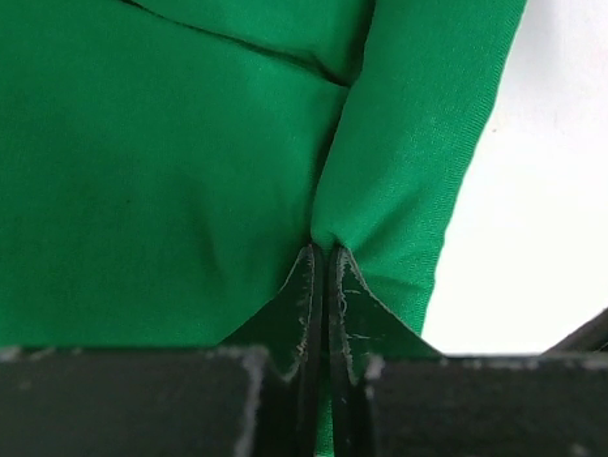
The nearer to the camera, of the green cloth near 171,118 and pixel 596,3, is the green cloth near 171,118.
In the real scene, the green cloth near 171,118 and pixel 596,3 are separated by 0.169 m, point to point.
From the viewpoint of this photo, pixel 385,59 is 0.140 m away.
